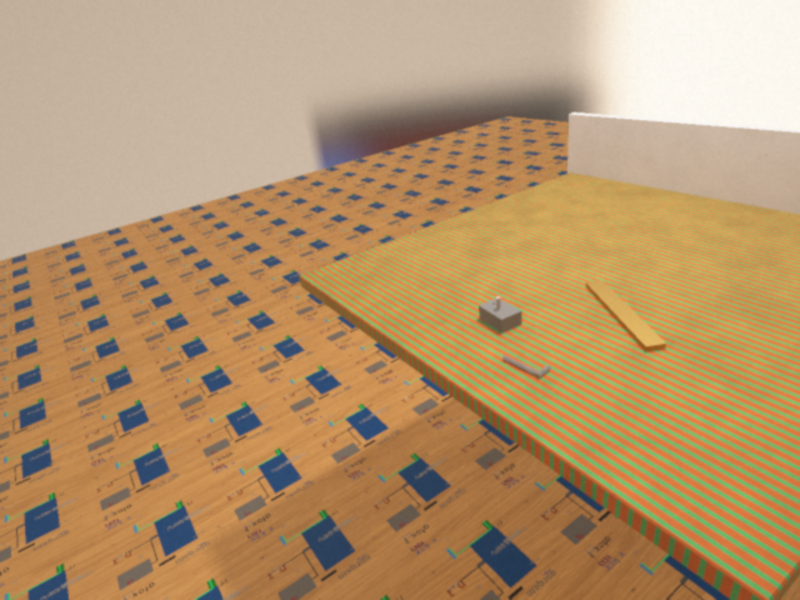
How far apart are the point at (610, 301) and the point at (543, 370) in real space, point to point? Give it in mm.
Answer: 223 mm
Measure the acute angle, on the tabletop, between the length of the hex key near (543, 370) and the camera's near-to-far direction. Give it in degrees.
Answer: 36°
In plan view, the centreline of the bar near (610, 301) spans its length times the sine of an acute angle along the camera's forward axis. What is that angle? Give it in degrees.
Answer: 84°
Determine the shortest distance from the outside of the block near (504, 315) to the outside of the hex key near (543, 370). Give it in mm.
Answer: 70 mm
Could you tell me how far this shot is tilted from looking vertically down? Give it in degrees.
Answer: 62°
